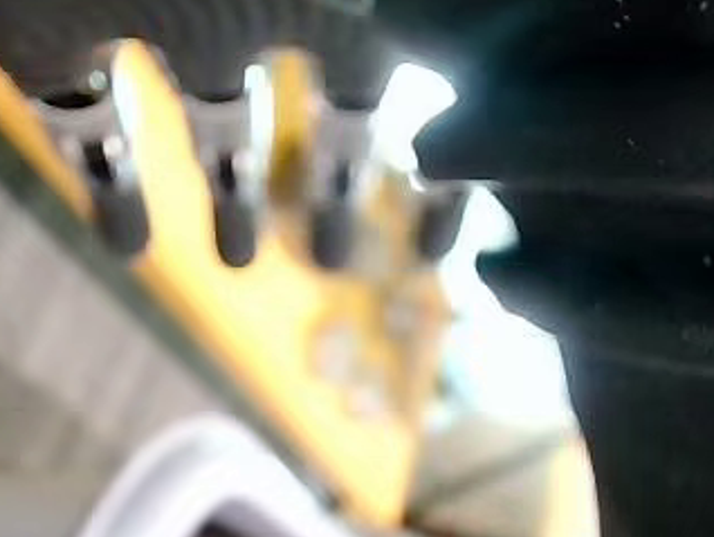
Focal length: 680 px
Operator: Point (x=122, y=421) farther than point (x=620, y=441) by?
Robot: 762 mm
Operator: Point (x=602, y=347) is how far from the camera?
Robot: 67 mm
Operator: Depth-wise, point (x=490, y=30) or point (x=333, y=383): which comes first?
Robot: Point (x=490, y=30)
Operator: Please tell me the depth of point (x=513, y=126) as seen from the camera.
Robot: 61 mm
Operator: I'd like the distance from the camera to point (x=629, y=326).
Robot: 64 mm
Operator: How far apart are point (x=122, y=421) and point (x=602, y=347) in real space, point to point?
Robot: 857 mm
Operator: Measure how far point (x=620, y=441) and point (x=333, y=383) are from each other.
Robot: 786 mm
